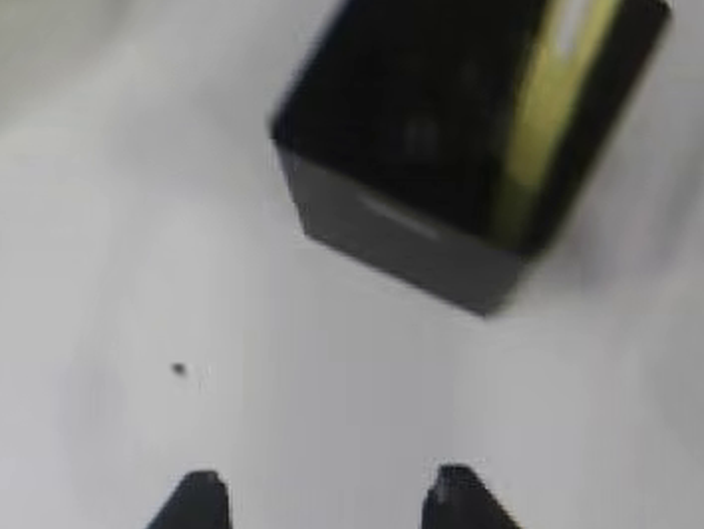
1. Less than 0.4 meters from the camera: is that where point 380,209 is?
Yes
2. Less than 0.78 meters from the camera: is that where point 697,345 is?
Yes
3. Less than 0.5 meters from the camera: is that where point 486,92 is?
Yes
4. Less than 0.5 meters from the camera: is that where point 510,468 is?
Yes
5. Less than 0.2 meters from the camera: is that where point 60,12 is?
No
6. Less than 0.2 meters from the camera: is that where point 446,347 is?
No
